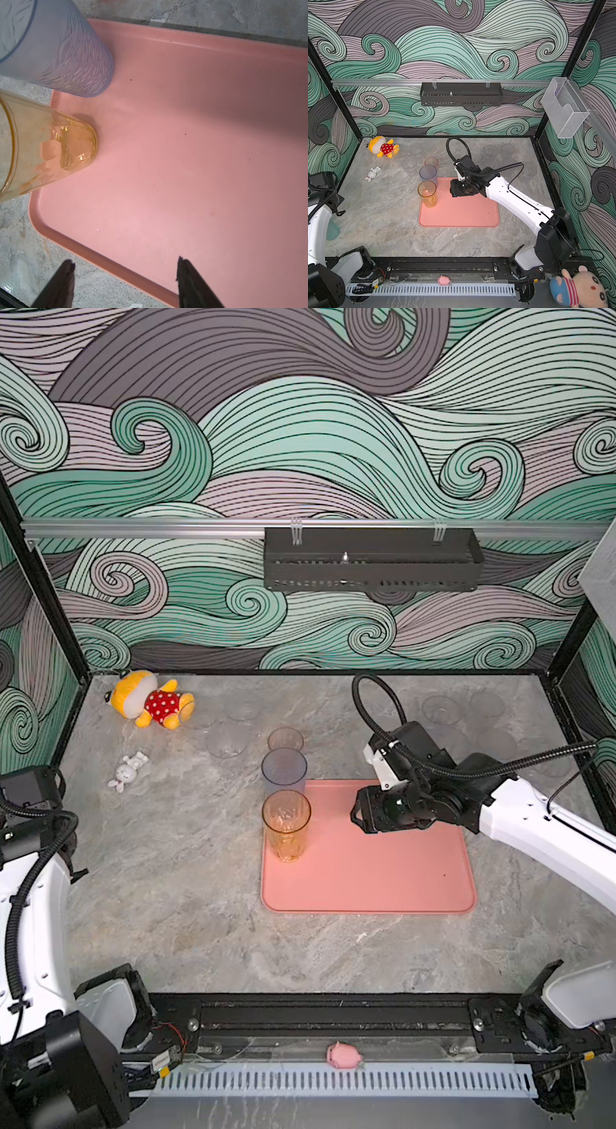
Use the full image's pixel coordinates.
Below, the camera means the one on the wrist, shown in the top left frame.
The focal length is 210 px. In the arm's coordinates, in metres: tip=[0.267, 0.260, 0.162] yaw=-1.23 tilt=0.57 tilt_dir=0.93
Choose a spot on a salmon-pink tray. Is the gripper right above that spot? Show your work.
Salmon-pink tray: pixel (237, 161)
Spot straight below the gripper: (167, 197)
Gap right in the picture ≈ 0.071 m
Gap up in the picture ≈ 0.039 m
Picture right, in the arm's axes = (cos(yaw), sin(yaw)) = (cos(-1.23), sin(-1.23)) = (0.334, -0.942)
Picture up, in the arm's axes = (-sin(yaw), cos(yaw)) = (0.942, 0.334)
Move = gap right * picture right + gap up * picture up = 0.071 * (0.334, -0.942) + 0.039 * (0.942, 0.334) = (0.060, -0.054) m
New position = tip + move = (0.267, 0.260) + (0.060, -0.054) = (0.327, 0.206) m
Distance to move = sqrt(0.060^2 + (-0.054)^2) = 0.081 m
Lined up (within 0.02 m)? 0.081 >= 0.02, so no
